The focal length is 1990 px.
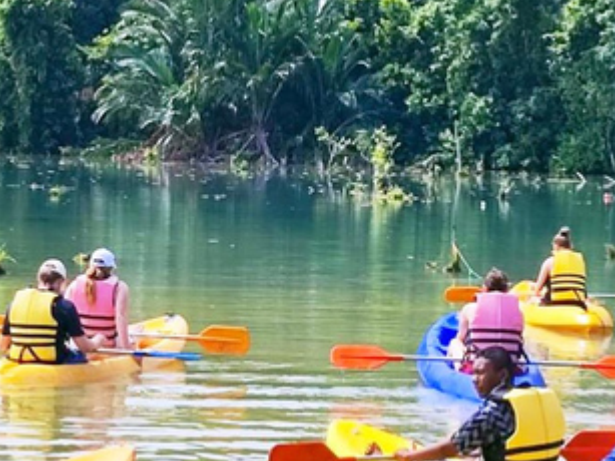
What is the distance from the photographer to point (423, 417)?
49.6 feet

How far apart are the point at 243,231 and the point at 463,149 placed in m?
26.3

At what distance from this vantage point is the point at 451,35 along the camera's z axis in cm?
6032

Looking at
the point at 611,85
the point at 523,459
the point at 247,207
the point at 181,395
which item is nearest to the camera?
the point at 523,459

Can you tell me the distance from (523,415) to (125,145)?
5501 cm

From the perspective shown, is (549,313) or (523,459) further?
(549,313)

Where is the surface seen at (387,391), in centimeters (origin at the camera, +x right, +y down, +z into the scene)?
(65, 132, 1633)

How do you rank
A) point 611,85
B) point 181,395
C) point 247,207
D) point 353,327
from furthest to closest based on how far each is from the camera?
point 611,85, point 247,207, point 353,327, point 181,395

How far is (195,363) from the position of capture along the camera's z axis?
17.6 meters

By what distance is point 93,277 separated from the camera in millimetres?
17195

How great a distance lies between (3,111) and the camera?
65.0m

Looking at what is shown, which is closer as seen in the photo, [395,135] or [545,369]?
[545,369]

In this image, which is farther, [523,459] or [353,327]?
[353,327]

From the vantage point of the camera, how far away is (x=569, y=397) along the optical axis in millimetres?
16594

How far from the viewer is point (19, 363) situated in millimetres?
15742

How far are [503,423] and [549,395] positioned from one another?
0.92 ft

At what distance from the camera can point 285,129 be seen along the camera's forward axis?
6216 centimetres

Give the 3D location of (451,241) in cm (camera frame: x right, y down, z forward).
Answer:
(245, 19, 3426)

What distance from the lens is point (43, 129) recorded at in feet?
214

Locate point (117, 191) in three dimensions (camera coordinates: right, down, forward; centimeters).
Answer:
(-450, -93, 4700)

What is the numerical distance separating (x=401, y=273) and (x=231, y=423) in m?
13.3

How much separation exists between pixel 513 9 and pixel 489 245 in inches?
1015

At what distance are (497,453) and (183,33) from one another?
5113 cm
